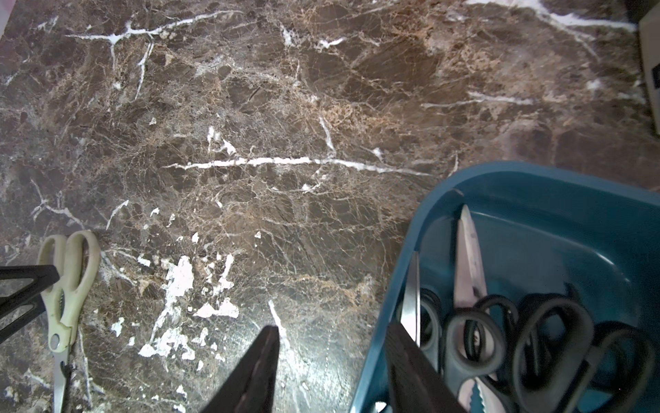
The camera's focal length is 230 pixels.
For alignment with the storage box seen at <536, 186>, what lateral step should the arm take?
Options: right: 11 cm | left: 11 cm
Answer: right: 11 cm
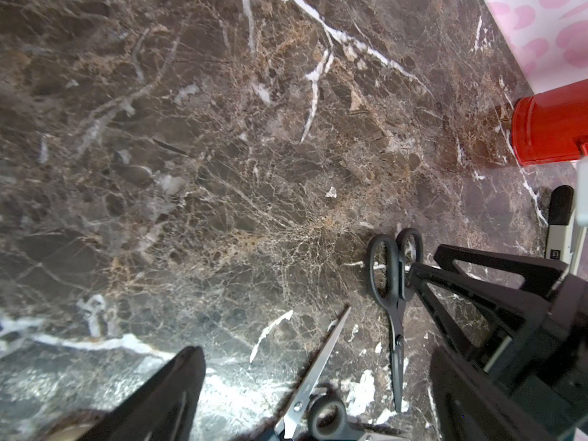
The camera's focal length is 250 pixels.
For alignment with the red pen cup seen at <582, 118>, what lateral step should the arm take?
Options: left: 30 cm | right: 30 cm
Answer: right: 30 cm
